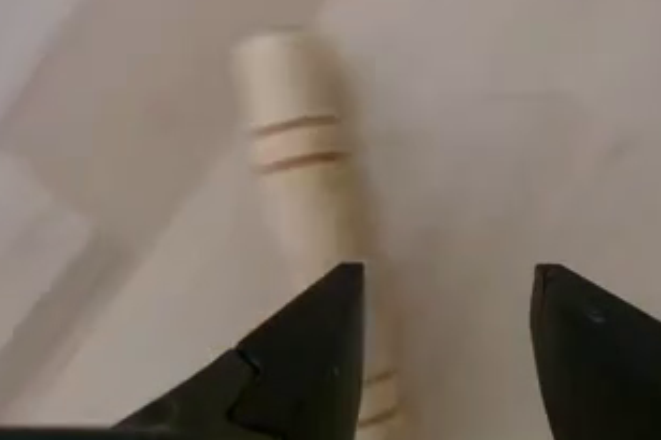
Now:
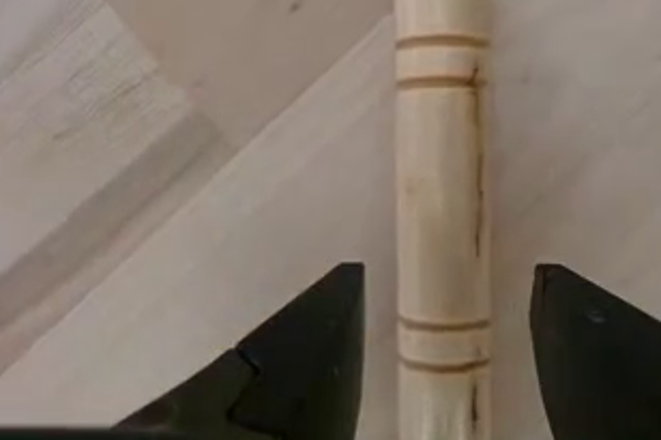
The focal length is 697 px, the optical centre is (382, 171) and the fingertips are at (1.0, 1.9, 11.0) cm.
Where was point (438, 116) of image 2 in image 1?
[305, 191]
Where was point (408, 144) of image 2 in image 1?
[280, 221]
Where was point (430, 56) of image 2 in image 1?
[290, 140]
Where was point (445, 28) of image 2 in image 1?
[300, 112]
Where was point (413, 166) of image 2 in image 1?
[287, 238]
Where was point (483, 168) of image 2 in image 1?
[360, 233]
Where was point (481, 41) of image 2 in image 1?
[335, 119]
